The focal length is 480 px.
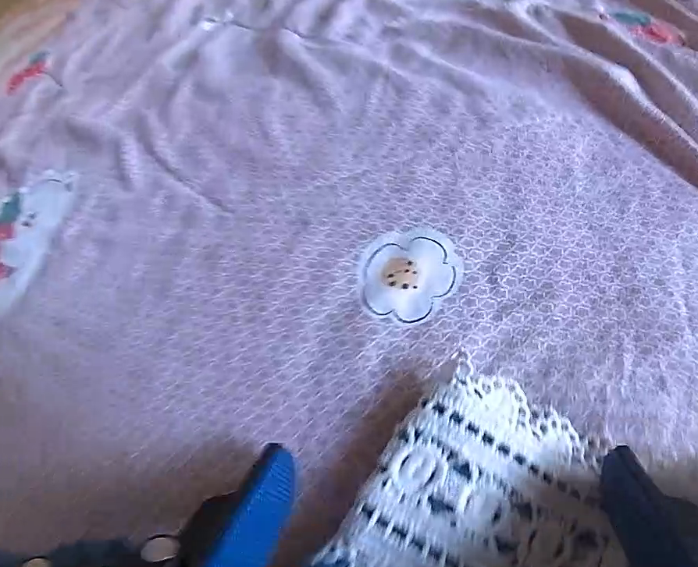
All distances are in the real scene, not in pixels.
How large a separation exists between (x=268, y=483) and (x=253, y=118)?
168mm

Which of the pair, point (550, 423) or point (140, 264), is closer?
point (550, 423)

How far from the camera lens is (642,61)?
18.8 cm

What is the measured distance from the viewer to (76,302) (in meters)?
0.182

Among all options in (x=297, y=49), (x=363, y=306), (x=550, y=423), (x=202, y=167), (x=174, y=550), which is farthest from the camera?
(x=297, y=49)

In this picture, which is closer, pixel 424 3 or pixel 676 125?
pixel 676 125

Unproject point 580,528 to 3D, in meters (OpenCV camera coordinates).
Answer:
(0.051, 0.056, 0.089)

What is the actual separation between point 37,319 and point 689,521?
0.239 meters

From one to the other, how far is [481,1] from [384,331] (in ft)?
0.765

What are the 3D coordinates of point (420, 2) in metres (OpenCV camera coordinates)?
(0.036, -0.177, 0.262)

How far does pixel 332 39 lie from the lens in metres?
0.242

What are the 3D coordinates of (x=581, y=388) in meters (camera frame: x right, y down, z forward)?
(0.065, 0.029, 0.122)

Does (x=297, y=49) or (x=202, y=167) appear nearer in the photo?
(x=202, y=167)

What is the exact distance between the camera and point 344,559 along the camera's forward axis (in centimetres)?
9.9

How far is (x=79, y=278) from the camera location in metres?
0.189

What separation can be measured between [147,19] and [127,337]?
1.084 ft

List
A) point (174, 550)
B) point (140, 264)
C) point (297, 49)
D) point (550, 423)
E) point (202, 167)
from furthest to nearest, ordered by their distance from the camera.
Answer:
point (297, 49), point (202, 167), point (140, 264), point (550, 423), point (174, 550)

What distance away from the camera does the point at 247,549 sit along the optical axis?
0.084 m

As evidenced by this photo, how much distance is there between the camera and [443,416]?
4.51 inches

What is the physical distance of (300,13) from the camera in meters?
0.276

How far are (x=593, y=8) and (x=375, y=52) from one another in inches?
5.99

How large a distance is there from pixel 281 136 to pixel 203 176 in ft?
0.124

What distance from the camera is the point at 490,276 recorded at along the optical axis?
0.148 metres
